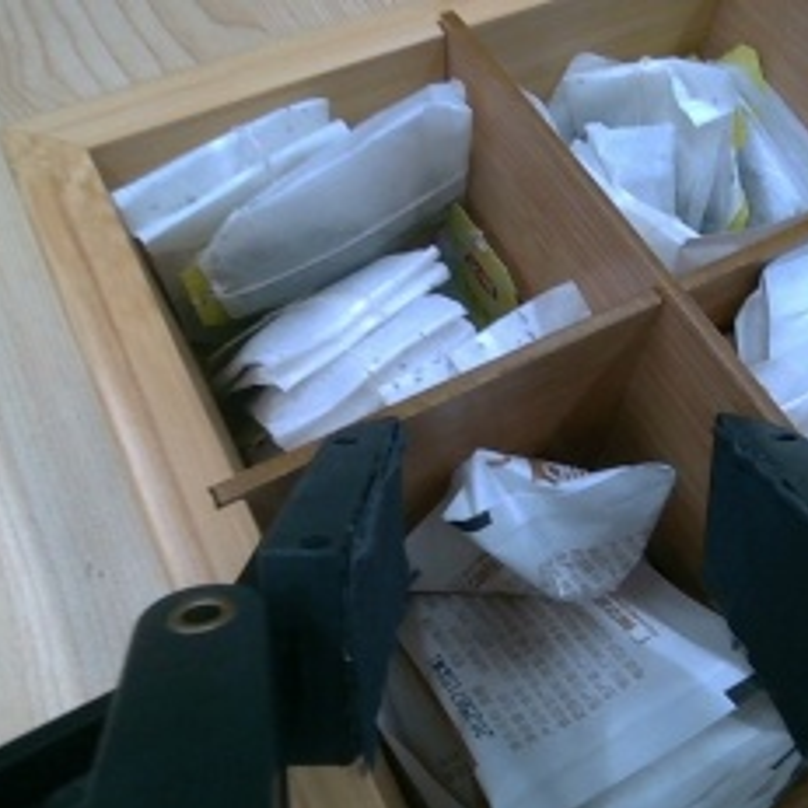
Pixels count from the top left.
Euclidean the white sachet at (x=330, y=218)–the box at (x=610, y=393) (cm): 6
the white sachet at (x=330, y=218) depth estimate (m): 0.14
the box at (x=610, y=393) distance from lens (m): 0.13
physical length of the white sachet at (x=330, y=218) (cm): 6
